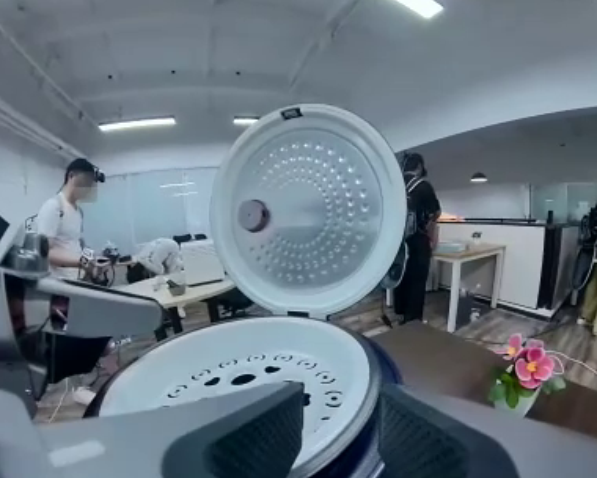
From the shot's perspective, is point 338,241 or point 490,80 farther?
point 490,80

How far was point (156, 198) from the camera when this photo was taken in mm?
4934

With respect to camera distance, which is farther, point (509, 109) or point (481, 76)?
point (481, 76)

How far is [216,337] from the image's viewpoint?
0.27m

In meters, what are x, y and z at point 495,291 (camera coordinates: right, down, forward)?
(2.165, 0.543, 2.025)

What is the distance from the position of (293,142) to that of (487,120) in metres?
2.99

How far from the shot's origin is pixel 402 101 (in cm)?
323.3

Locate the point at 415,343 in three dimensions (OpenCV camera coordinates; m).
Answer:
(0.303, 0.274, 0.535)

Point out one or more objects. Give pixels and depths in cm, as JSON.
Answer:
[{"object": "tray", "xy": [230, 371], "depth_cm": 24.2}]

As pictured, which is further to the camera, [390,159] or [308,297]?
[308,297]

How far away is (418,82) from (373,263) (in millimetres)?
3844

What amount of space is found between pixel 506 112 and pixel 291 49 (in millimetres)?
3097

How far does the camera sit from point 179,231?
16.826 feet

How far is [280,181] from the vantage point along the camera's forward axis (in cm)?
31.1

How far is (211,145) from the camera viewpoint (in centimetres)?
517.7

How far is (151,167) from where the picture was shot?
4835 mm

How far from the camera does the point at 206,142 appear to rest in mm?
5194

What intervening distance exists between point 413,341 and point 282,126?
58.1 centimetres
